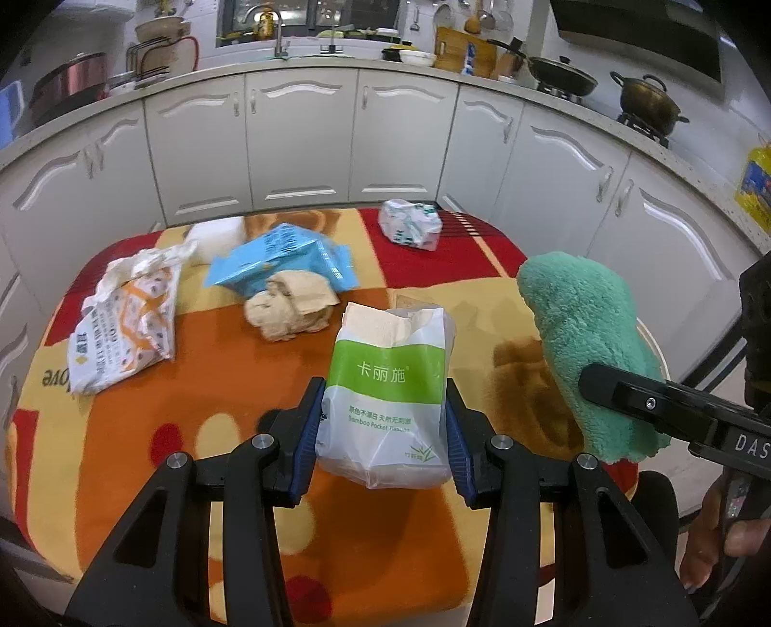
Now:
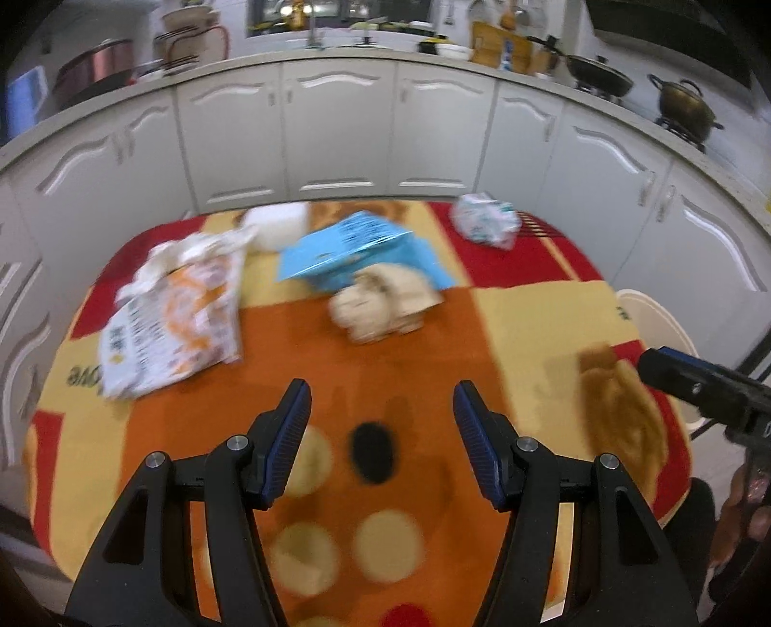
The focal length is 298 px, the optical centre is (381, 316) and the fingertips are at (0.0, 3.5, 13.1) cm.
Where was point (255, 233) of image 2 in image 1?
[195, 247]
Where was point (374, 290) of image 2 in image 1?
[278, 293]
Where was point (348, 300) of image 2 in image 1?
[256, 303]
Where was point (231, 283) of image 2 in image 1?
[170, 292]
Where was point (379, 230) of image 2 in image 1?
[291, 240]
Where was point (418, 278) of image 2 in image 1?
[320, 281]
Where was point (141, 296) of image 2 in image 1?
[100, 306]
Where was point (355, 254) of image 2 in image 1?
[266, 263]
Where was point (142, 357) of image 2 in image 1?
[102, 358]
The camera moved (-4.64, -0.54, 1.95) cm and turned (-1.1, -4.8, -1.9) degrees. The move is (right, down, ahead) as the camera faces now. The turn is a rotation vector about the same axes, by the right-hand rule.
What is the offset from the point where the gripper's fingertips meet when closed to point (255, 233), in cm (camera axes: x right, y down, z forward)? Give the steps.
In image 1: (195, 247)
Lens distortion: too large to triangulate
Depth ≈ 23.2 cm
Right of the camera ≈ -10.8 cm
Down from the camera ≈ -7.0 cm
Offset = (right, down, depth) − fingertips = (-10.8, -7.0, 23.2) − (0.0, 3.5, 13.1) = (-10.8, -10.5, 10.1) cm
Between the fingers? no
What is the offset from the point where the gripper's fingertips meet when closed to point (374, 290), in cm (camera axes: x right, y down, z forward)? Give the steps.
In image 1: (278, 293)
Lens distortion: small
With the camera's turn undone = (278, 293) rotated by (1.1, 4.8, 1.9) degrees = (306, 285)
Parallax in x = 306 − 374 = -68 px
Pixels from centre = 306 − 381 = -75 px
Depth = (focal length × move right − pixels from centre × move ahead) / parallax = (298 × (-4.64) − (-75) × 1.95) / (-68) = (-1382.72 − (-146.25)) / (-68) = -1236.47 / (-68) = 18.2 cm
Right of the camera = (x − centre x) × depth / focal length = (374 − 381) × 18.2 / 298 = -0.4 cm
Down from the camera = (y − centre y) × depth / focal length = (290 − 316) × 18.2 / 298 = -1.6 cm
Offset = (right, down, depth) − fingertips = (-0.4, -1.6, 18.2) − (0.0, 3.5, 13.1) = (-0.4, -5.1, 5.1) cm
Between the fingers? no
